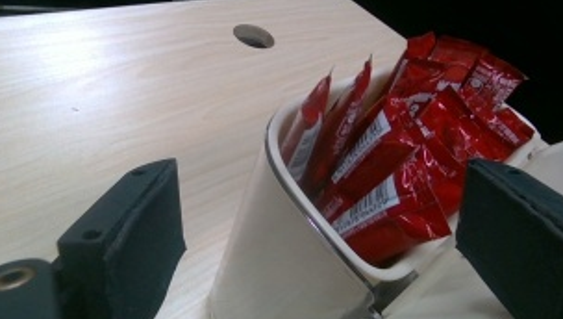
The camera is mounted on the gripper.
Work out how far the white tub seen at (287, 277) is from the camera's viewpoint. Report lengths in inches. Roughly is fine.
The camera is 6 in from the white tub seen at (287, 277).

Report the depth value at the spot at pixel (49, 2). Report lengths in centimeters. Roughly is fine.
83 cm or so.

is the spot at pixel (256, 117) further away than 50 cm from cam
no

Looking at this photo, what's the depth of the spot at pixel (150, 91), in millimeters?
341 mm.

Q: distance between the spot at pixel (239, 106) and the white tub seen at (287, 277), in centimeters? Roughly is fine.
approx 24 cm

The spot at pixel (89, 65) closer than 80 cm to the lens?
yes

